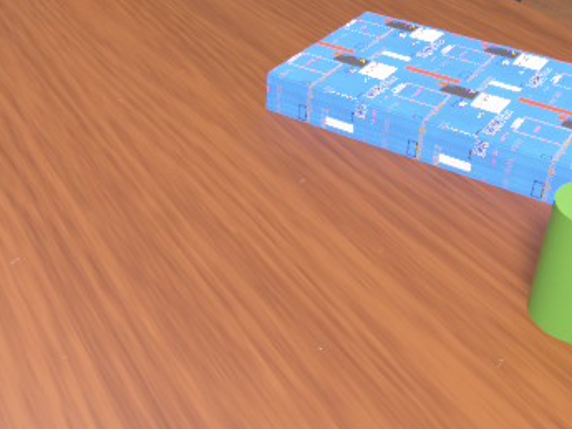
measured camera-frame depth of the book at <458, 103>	0.491 m
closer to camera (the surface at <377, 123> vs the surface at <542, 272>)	The surface at <542, 272>
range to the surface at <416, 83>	0.511 m
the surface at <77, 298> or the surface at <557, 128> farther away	The surface at <557, 128>
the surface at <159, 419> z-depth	0.316 m
